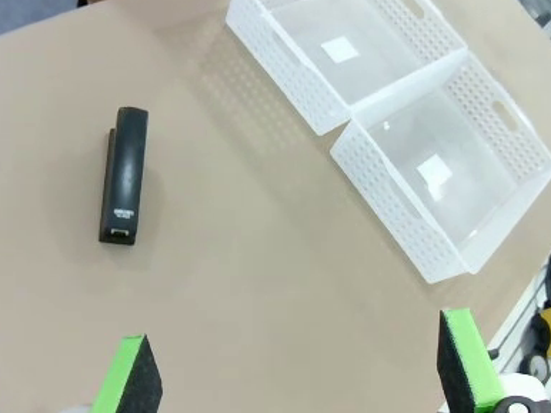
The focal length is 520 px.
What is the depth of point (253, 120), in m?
0.574
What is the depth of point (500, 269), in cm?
61.1
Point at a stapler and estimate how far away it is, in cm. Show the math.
Location: (124, 175)
Edge pixels: (116, 244), (131, 107)
Span in the image = √((131 - 116)² + (244 - 107)²) = 138 px
Real span ≈ 12.1 cm
Distance from the camera = focal length × real span / span in the image = 520 × 12.1 / 138 = 45.6 cm
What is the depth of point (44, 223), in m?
0.440
